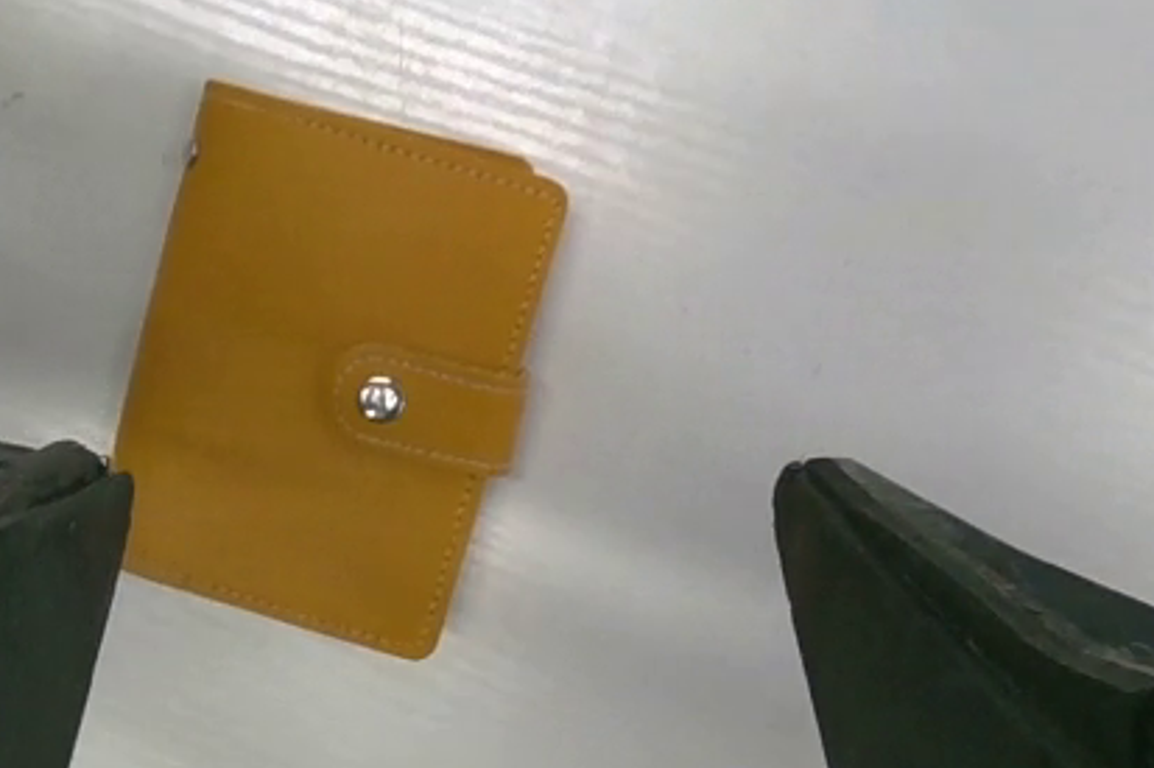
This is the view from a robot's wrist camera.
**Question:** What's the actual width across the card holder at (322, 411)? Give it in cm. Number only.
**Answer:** 8.1

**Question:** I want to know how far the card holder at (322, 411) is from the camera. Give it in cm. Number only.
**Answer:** 24.8

